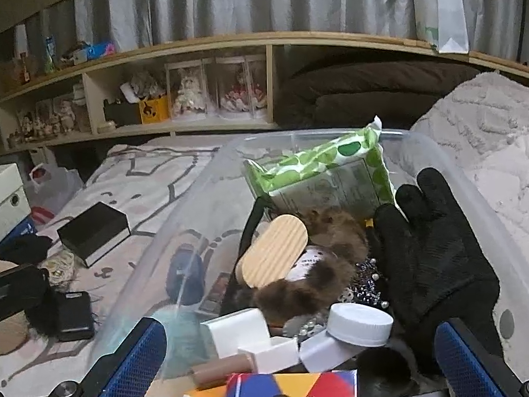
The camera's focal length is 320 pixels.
**If fog creeps into the image from the bottom edge, which of the green wipes pack or the black glove is swallowed first?**
The black glove

**Which side of the black glove is the inner side, facing the green wipes pack, in the image, left or right?**
Left

**If the photo is trimmed a little at a time from the top, which of the black glove or the green wipes pack gets cut off first?**
The green wipes pack

**If the photo were rotated 90 degrees counterclockwise, would the green wipes pack appear above or below the black glove?**
Below

**Towing the green wipes pack and the black glove away from the lens together, is the black glove the trailing one?**
Yes

